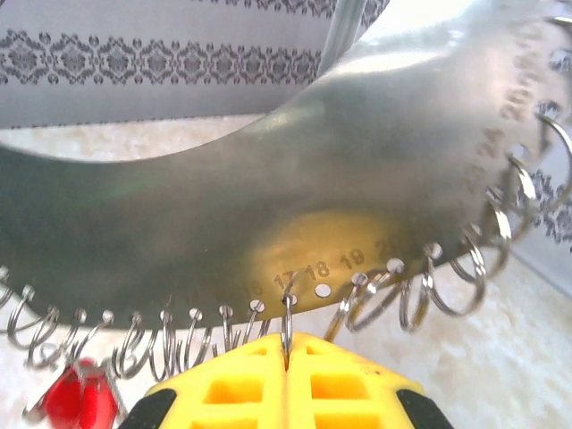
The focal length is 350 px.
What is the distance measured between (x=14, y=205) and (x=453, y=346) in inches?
14.97

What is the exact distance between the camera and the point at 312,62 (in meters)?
0.735

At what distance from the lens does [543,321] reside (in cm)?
41.1

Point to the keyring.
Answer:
(287,324)

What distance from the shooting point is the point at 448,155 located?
0.086 m

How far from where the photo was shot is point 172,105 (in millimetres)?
629

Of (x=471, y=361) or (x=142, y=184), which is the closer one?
(x=142, y=184)

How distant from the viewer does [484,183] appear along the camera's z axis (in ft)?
0.281

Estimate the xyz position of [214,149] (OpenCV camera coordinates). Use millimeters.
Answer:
(-19, -18, 92)

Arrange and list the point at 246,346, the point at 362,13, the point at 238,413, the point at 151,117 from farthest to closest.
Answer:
the point at 362,13 > the point at 151,117 > the point at 246,346 > the point at 238,413

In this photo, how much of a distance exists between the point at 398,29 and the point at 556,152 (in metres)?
0.513

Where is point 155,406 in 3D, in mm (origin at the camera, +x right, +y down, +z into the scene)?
(-23, 32, 60)

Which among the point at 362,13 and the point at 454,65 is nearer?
the point at 454,65

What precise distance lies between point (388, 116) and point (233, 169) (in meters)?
0.041

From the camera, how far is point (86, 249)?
0.097 meters

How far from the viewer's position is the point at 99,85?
0.546 metres

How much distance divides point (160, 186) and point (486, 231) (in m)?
0.084

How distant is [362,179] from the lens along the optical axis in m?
0.089

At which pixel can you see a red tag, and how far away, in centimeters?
(79, 398), 12.1 centimeters
